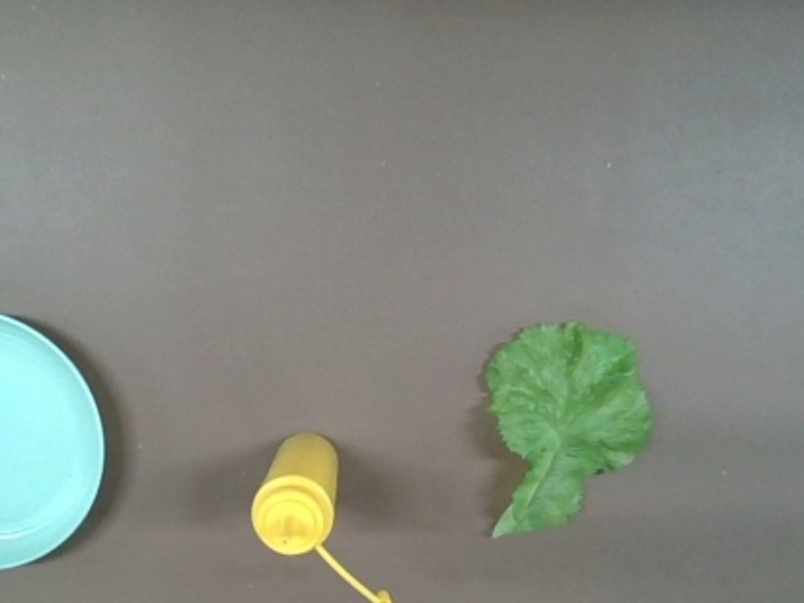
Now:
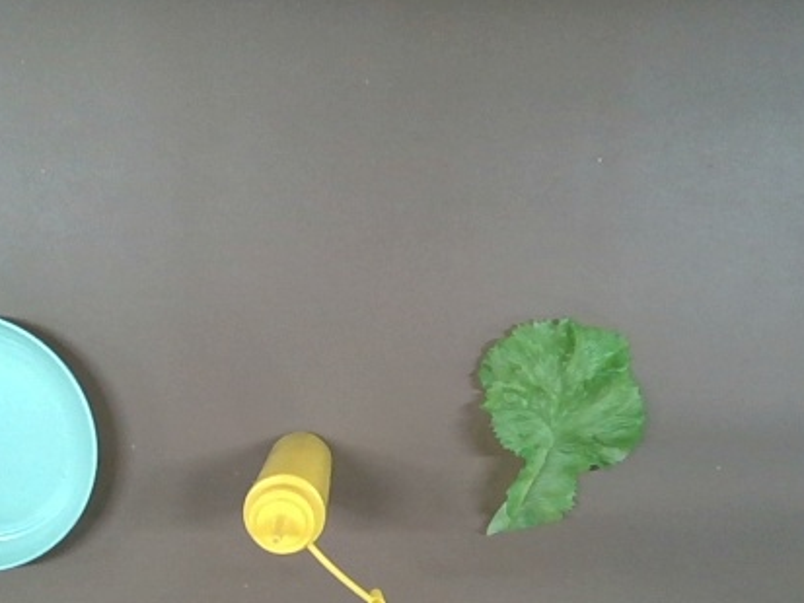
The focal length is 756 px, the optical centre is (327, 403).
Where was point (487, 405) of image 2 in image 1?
[494, 408]
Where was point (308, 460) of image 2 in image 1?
[315, 461]
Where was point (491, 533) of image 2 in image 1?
[497, 536]
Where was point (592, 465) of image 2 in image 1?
[598, 469]
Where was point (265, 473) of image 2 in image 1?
[273, 474]
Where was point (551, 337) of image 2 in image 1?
[559, 341]
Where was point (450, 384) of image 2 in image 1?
[457, 386]
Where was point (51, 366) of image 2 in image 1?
[58, 365]
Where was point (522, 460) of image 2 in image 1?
[529, 463]
